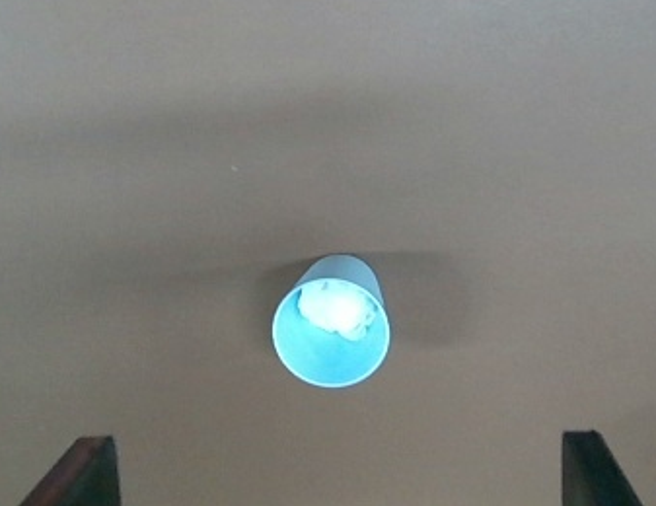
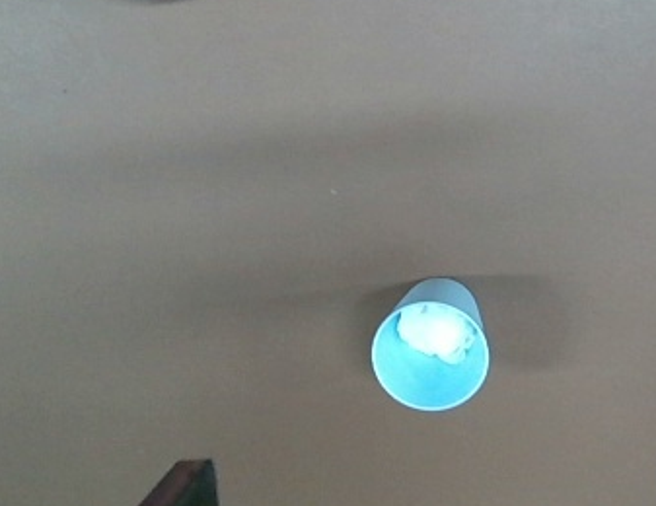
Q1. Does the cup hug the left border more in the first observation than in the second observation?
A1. Yes.

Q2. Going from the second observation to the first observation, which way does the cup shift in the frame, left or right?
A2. Left.

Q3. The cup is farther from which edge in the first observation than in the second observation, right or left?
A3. Right.

